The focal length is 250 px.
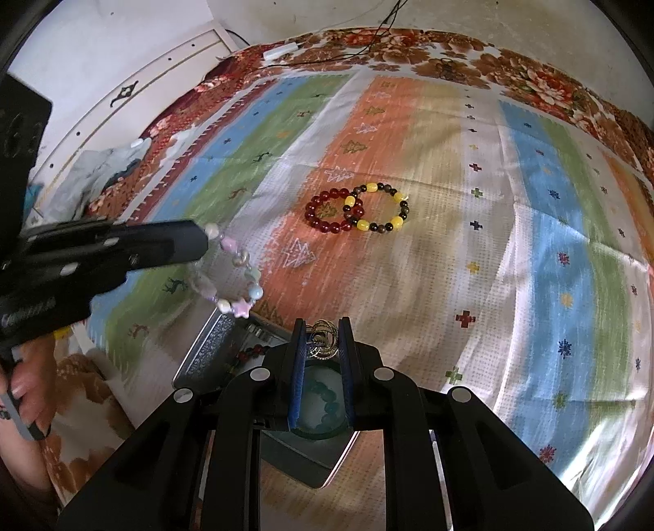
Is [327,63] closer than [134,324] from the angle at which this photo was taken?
No

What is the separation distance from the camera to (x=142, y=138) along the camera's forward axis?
1.926 ft

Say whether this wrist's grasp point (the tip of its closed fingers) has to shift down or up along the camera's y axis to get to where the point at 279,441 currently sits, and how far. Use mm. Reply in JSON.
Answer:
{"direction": "down", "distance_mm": 121}

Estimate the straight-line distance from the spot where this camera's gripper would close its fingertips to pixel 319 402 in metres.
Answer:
0.11

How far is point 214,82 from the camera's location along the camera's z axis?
27.52 inches

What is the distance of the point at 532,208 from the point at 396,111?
303 millimetres

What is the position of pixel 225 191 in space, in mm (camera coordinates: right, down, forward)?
(-159, -121, 362)

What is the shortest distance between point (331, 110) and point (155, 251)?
473 millimetres

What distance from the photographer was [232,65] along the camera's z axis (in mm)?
733

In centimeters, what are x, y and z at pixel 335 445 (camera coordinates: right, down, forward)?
(0.9, 15.3, 17.7)

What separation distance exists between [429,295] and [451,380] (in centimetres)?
8.6

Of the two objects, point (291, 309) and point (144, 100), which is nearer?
point (291, 309)

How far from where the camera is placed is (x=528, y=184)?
0.27 m

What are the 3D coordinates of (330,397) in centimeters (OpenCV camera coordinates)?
(0.4, 11.5, 20.2)

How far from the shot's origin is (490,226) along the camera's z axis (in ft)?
0.82

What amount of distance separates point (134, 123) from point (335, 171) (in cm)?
86.3

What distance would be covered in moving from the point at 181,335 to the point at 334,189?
26.3cm

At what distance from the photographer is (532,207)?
9.76 inches

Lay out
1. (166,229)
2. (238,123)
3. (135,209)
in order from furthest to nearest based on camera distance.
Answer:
1. (238,123)
2. (135,209)
3. (166,229)

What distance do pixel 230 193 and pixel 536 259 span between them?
17.01 inches

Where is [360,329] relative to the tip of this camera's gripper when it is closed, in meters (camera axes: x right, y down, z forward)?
(0.032, 0.021, 0.100)

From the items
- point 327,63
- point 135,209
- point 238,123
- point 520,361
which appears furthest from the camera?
point 327,63

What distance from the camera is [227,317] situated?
20.1 cm

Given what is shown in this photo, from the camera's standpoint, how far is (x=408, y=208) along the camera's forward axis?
0.28 m

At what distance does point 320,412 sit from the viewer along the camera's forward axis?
196 millimetres

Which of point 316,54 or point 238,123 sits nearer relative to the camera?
point 238,123

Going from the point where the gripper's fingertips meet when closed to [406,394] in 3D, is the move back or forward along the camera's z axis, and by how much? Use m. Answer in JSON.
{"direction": "back", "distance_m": 0.062}
